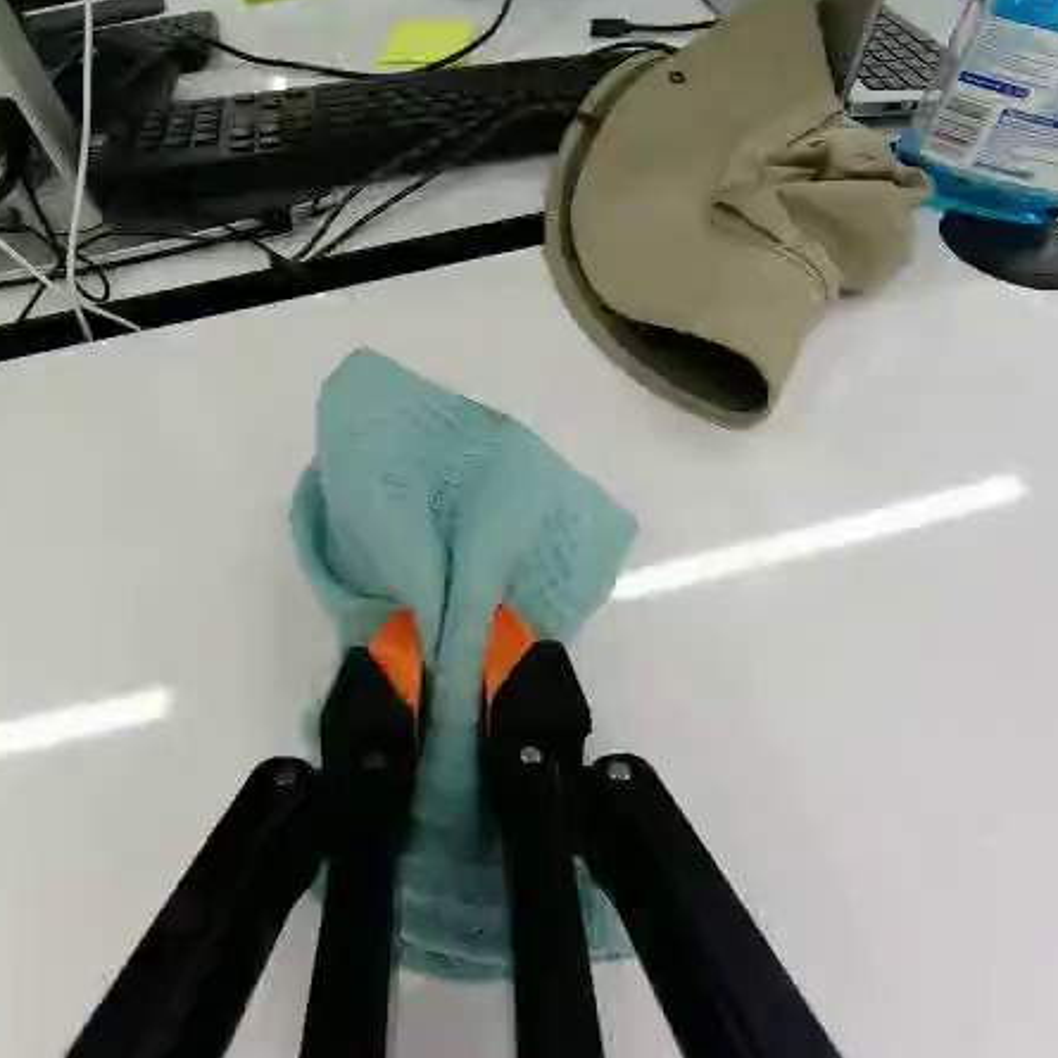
If the keyboard at (243, 153) stays put, which way does the towel at (438, 509) go to reach it, right or left?
Left.
If the gripper picked up the towel at (438, 509), would it bring it closer to the camera or farther from the camera to place it at the tan hat at (719, 200)?
Farther.
The gripper's maximum opening is 0.3 m. Is the tan hat at (719, 200) too wide to go between the fingers?
No.
Is the tan hat at (719, 200) to the right of the towel at (438, 509) or to the left of it, in the image?
Right.
The towel at (438, 509) stays put; to reach it, must the keyboard at (243, 153) move farther from the camera or closer to it?
Closer.
